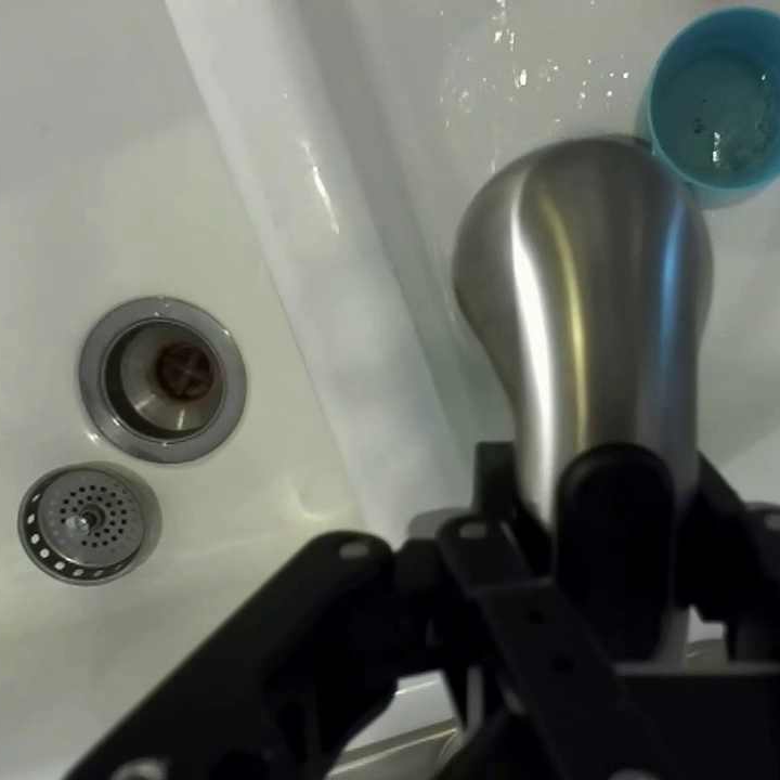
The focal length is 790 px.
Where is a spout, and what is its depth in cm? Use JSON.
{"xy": [581, 247], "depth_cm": 14.4}
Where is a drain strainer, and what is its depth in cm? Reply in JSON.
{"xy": [85, 523], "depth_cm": 53.2}
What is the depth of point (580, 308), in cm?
14.2
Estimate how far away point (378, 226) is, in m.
0.365
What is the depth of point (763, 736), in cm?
8.6
